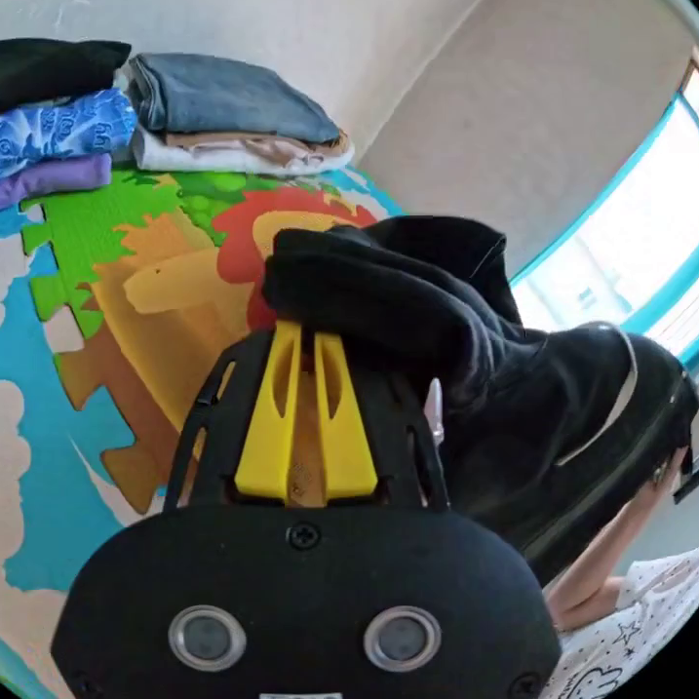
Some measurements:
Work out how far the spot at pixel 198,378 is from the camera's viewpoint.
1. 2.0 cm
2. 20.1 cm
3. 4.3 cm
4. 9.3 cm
2
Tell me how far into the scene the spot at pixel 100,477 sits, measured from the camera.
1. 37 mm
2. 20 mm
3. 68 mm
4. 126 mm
4
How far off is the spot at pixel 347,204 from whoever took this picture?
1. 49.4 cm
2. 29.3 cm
1
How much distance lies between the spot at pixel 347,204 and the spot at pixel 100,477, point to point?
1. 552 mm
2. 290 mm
1
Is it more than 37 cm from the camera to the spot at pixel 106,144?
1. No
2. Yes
1
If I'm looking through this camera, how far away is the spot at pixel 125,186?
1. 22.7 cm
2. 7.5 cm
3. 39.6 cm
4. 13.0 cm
1
